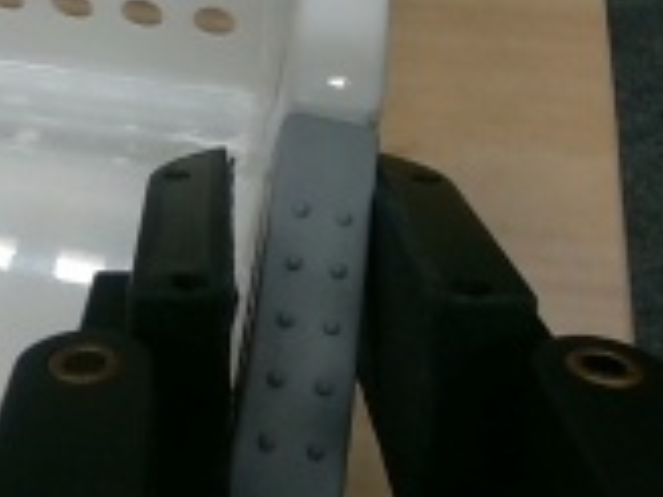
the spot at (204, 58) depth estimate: 19.3 cm
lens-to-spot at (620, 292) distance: 18.4 cm
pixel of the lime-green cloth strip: Lime-green cloth strip not found
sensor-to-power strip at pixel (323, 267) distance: Not in this picture
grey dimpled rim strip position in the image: (301, 373)
